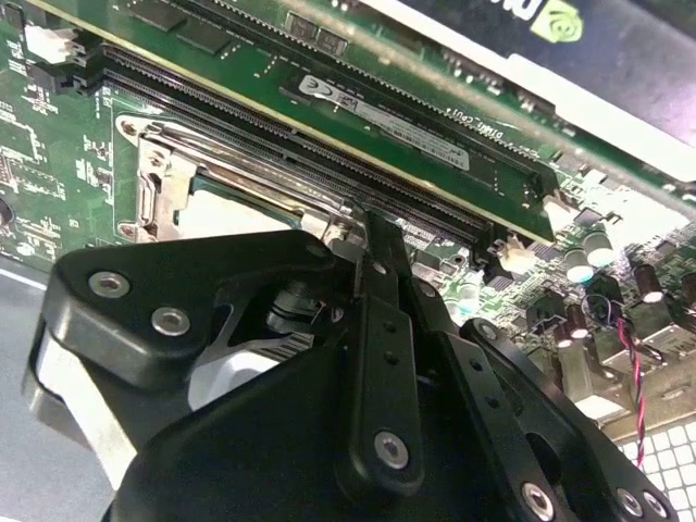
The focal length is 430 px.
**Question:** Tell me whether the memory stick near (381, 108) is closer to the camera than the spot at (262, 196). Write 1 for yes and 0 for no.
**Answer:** 1

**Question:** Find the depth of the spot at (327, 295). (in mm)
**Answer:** approx. 117 mm

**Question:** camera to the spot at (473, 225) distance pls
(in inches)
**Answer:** approx. 5.9 in

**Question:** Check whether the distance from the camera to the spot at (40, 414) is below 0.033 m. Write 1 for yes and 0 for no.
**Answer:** 0

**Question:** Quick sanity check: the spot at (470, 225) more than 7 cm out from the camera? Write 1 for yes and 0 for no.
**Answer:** 1

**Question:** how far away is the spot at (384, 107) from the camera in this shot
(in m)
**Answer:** approx. 0.117 m

